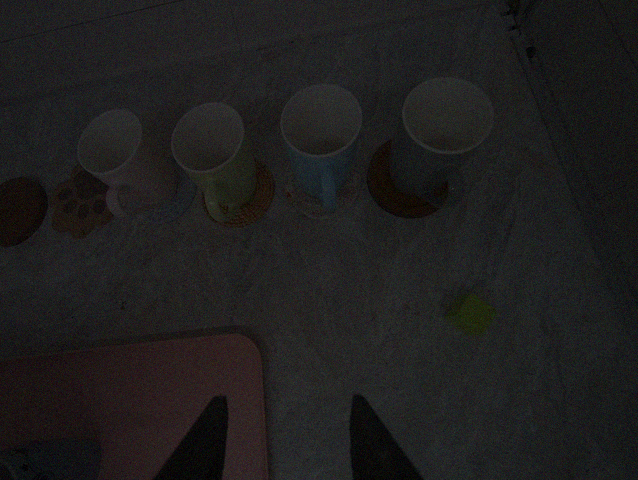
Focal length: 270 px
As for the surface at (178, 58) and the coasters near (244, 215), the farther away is the surface at (178, 58).
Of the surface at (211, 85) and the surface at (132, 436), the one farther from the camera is the surface at (211, 85).
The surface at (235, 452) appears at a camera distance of 28 centimeters.
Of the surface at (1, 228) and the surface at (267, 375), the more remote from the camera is the surface at (1, 228).
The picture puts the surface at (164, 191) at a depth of 35 centimeters.
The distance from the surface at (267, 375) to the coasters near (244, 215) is 20 centimeters.
